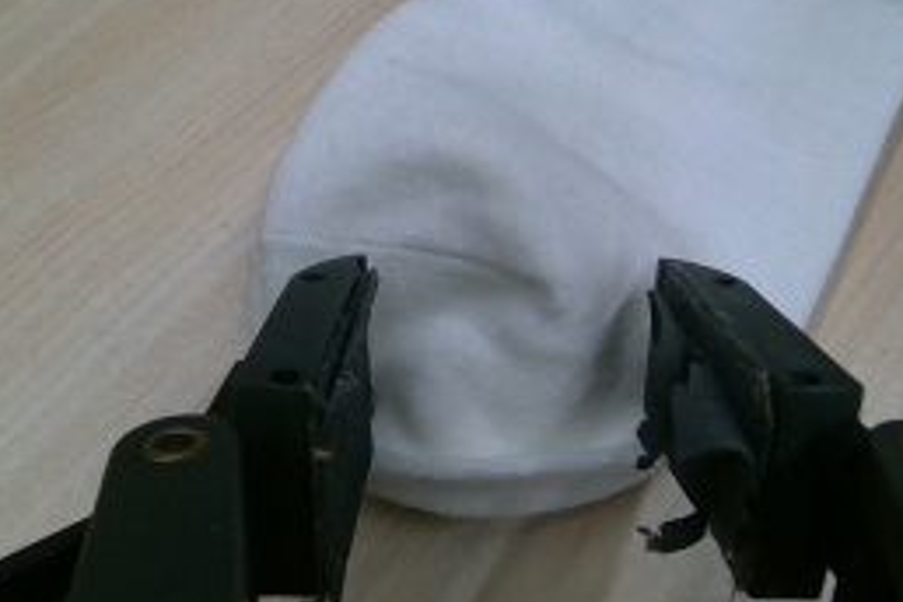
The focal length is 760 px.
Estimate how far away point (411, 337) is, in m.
0.096
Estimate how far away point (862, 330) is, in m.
0.123
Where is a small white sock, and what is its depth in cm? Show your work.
Position in the image: (610, 110)
Opposite edges: (386, 18), (824, 282)
Size in the image = sqrt((824 - 386)**2 + (282 - 18)**2) = 511 px
Actual size ~ 7.6 cm
Distance = focal length * actual size / size in the image = 760 * 7.6 / 511 = 11.3 cm
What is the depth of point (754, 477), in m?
0.069
